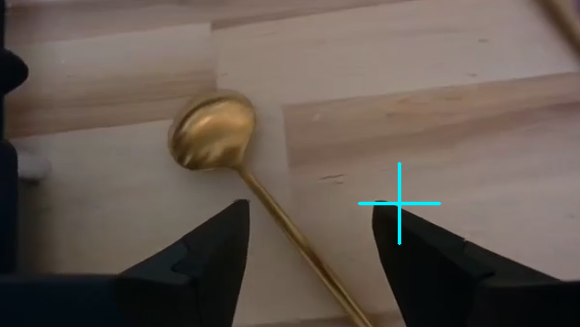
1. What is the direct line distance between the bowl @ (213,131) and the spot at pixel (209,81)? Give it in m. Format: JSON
{"result_m": 0.027}
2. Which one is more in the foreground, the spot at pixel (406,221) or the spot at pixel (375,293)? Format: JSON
{"result": "spot at pixel (406,221)"}
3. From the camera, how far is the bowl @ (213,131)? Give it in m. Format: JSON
{"result_m": 0.120}
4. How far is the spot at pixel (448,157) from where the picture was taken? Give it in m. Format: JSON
{"result_m": 0.133}
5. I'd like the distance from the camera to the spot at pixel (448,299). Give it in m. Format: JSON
{"result_m": 0.066}
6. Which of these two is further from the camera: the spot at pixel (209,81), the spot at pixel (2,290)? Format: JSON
{"result": "spot at pixel (209,81)"}
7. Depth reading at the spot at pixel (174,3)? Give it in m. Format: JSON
{"result_m": 0.137}
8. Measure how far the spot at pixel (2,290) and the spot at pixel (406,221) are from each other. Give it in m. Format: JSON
{"result_m": 0.082}
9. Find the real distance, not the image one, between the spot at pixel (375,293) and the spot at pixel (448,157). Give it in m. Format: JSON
{"result_m": 0.064}
